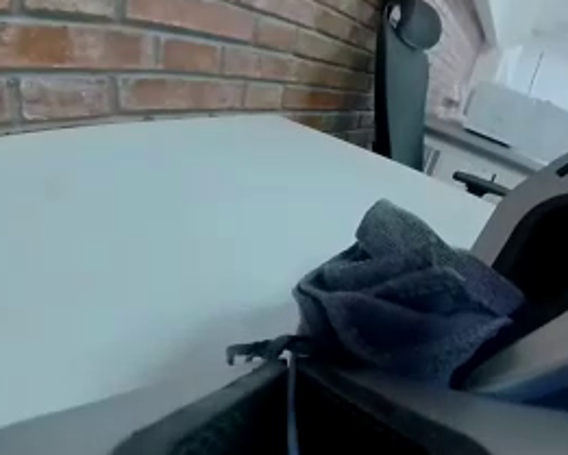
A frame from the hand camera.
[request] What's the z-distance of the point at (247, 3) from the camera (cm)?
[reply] Depth: 46.5 cm.
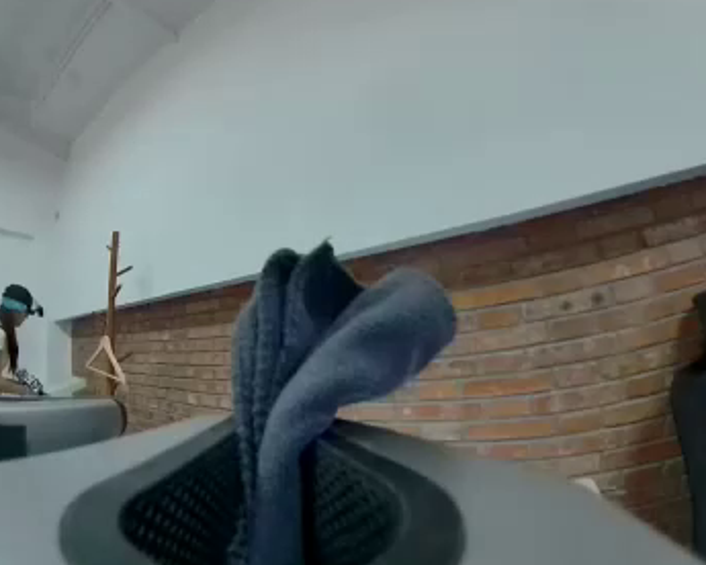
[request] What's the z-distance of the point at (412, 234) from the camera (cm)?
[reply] Depth: 79.7 cm.
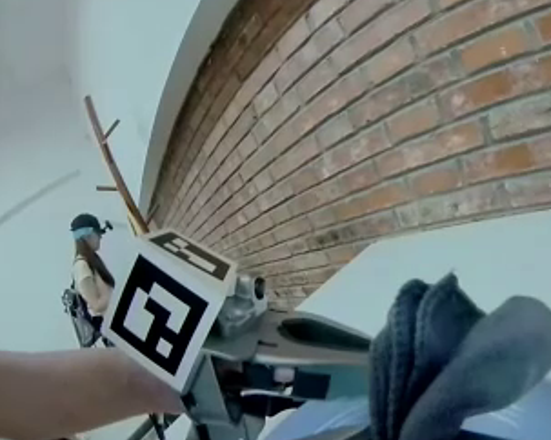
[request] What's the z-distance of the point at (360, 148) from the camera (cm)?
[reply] Depth: 59.5 cm.
